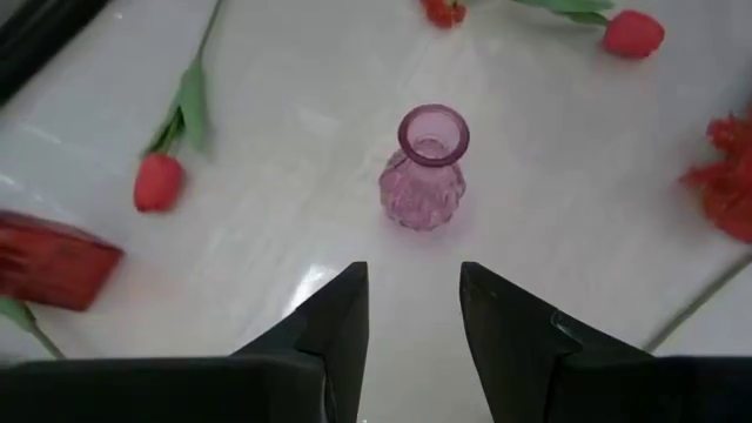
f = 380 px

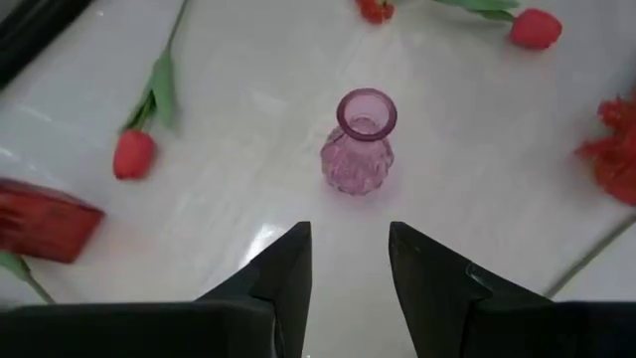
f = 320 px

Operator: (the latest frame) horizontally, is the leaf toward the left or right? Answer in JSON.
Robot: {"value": "left"}
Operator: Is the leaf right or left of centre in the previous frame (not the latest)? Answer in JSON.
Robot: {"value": "left"}
